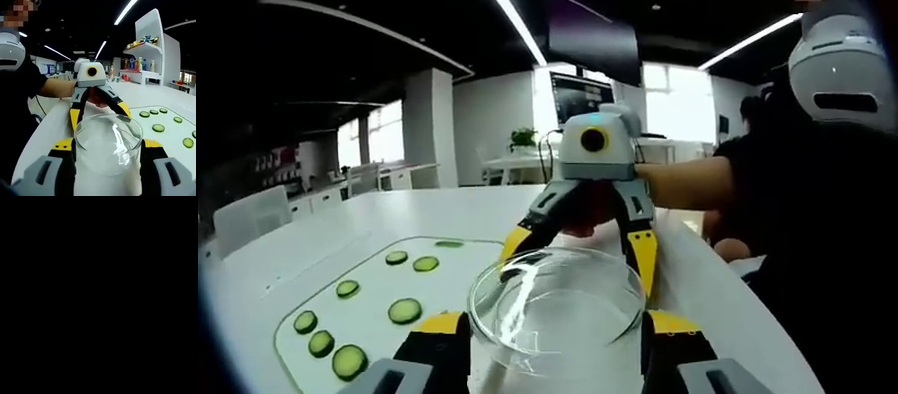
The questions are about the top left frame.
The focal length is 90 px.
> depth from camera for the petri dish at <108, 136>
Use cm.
12.4cm
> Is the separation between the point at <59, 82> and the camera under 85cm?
Yes
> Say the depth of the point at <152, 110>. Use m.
0.247m
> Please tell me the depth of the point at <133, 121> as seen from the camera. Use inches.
5.3in
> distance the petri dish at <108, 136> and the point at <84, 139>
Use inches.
1.5in
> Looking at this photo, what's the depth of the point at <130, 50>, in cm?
120.4cm
